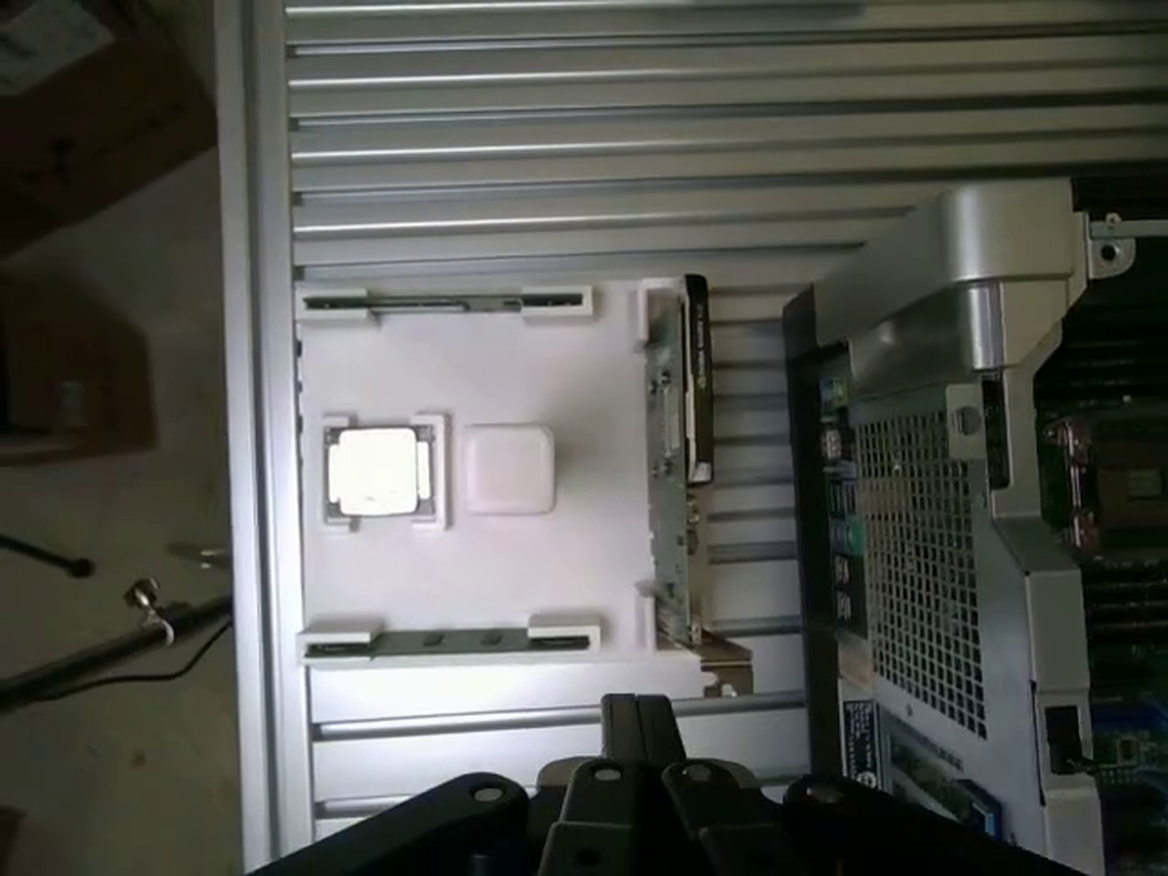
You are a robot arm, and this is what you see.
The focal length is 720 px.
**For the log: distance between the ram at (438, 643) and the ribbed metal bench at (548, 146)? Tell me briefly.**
Best guess: 266 mm.

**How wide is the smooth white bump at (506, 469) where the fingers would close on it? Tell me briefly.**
It's about 29 mm across.

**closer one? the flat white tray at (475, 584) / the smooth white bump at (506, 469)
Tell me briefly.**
The smooth white bump is closest.

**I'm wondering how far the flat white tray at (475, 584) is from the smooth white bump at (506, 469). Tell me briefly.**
I get 156 mm.

